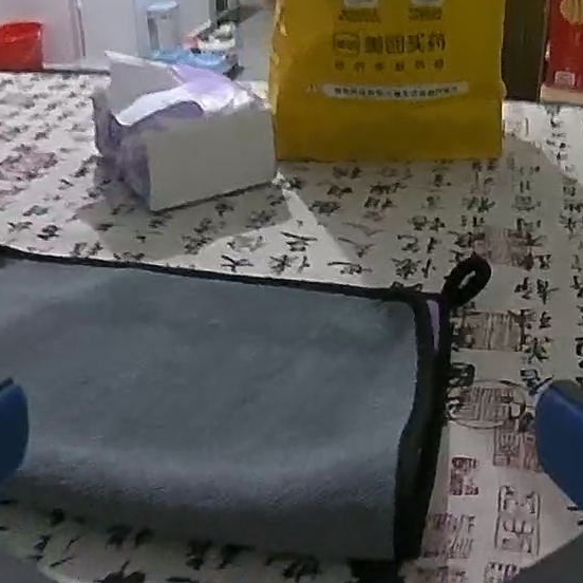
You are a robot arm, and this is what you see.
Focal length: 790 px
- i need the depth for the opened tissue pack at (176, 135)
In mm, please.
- about 530 mm
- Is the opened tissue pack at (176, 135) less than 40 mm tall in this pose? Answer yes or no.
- no
